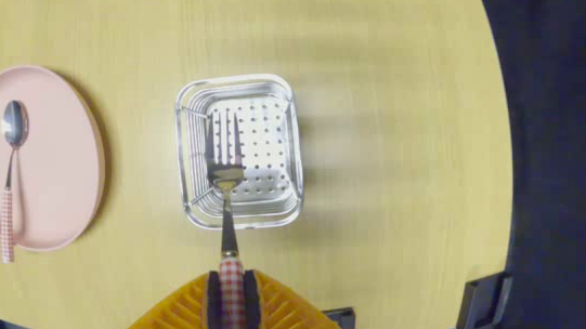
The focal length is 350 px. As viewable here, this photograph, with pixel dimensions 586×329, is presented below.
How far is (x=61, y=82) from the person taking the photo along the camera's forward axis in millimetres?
268

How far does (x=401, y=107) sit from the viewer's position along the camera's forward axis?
1.060 feet

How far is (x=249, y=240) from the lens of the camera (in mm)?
320

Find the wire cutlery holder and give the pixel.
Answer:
[238,150]

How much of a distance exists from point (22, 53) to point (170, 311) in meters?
0.369

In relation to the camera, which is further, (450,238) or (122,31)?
(450,238)

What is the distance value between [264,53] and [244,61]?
0.021m

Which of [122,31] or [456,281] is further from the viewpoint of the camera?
[456,281]

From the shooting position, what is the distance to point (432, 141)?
0.328 metres

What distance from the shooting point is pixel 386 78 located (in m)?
0.320

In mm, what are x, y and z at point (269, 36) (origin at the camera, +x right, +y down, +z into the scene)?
(-20, -138, 308)

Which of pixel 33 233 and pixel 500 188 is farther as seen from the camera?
pixel 500 188

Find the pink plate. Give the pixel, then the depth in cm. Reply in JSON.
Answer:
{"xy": [34, 157], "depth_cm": 29.3}

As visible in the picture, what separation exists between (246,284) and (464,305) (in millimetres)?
318

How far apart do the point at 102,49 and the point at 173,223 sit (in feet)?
0.700

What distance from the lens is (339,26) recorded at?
12.28 inches

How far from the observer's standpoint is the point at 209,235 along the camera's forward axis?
32.2cm

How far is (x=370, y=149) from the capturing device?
324 millimetres

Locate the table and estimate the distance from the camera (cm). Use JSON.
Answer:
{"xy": [392, 84], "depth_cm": 32.1}

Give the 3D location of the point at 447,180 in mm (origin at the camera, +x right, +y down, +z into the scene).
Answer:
(159, 22, 332)
